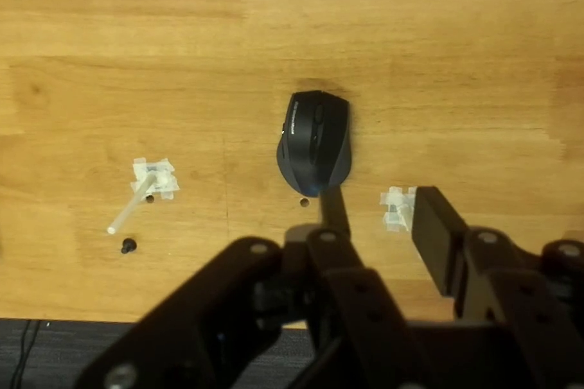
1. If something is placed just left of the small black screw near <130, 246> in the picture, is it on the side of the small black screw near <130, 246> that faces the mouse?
no
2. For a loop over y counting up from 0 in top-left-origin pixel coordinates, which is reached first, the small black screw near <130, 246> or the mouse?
the mouse
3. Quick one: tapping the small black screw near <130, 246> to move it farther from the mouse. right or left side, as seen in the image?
right
